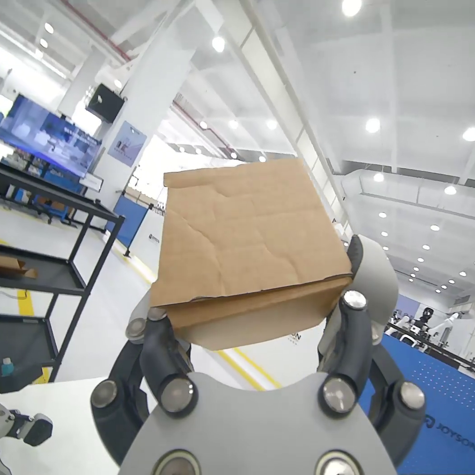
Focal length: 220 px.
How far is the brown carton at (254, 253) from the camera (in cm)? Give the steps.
Actual size: about 8.1 cm
Edges: (159, 265), (341, 243)
Size in pixels = sqrt((341 - 159)^2 + (265 - 243)^2) = 183 px
Depth = focal length * actual size / size in pixels = 220 * 8.1 / 183 = 9.7 cm
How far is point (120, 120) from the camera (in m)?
3.019
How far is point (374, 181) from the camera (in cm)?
421.8
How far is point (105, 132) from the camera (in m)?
3.077
